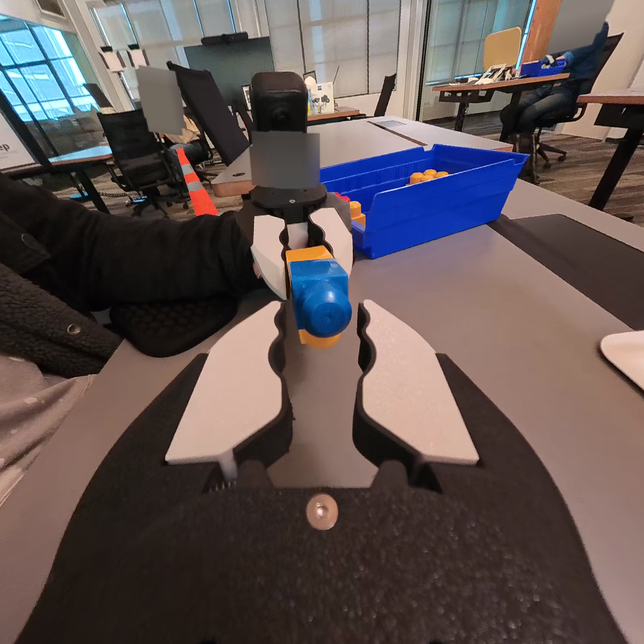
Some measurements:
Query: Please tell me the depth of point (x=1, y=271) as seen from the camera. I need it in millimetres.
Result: ~240 mm
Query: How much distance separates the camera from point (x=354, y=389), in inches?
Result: ~9.7 in
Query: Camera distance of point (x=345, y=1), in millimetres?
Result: ~4983 mm
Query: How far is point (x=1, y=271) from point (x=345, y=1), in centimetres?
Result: ~757.2 cm
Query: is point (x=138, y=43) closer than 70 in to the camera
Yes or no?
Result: no
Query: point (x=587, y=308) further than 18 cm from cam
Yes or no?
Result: yes
